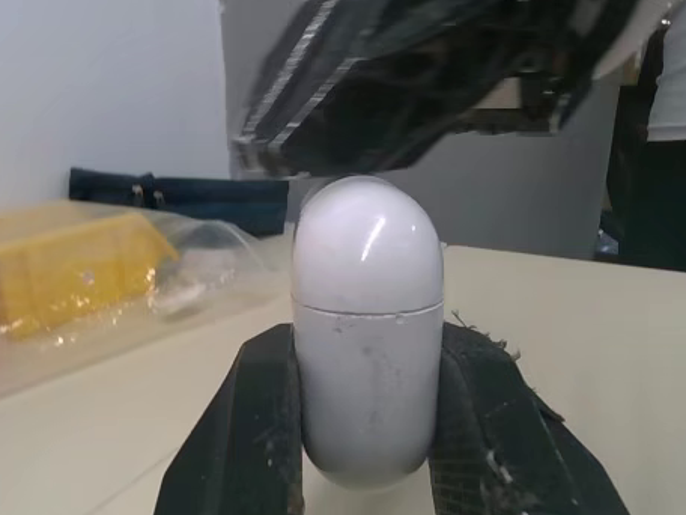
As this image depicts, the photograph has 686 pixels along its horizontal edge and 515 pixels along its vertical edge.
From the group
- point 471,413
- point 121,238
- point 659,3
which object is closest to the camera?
point 471,413

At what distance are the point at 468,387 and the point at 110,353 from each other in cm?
37.7

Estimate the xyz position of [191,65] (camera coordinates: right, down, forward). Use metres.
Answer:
(-0.221, -0.278, 0.857)

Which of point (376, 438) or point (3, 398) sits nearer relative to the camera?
point (376, 438)

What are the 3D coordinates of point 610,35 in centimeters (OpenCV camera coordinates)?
(5.5, -4.6, 12.6)

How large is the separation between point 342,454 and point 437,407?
15mm

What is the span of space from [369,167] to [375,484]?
50mm

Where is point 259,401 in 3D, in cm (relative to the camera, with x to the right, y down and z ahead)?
(-1.0, 1.8, 7.0)

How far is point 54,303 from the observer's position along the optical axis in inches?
17.61

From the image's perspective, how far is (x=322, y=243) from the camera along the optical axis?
0.249 ft

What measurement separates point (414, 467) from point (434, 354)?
0.016m

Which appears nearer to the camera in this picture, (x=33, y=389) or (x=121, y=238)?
(x=33, y=389)

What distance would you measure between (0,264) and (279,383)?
0.444 meters

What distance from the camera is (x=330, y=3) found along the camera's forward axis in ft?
0.306

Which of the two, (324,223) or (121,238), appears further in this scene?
(121,238)

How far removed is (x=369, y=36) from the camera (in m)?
0.089

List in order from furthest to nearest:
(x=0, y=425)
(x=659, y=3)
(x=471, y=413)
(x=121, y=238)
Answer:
(x=121, y=238) > (x=0, y=425) > (x=659, y=3) > (x=471, y=413)

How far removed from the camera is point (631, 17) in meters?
0.125

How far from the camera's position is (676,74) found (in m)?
0.941

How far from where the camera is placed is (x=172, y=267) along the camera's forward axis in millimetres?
527

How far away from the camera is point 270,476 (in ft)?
0.198

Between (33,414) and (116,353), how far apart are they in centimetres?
8.1

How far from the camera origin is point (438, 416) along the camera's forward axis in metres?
0.080
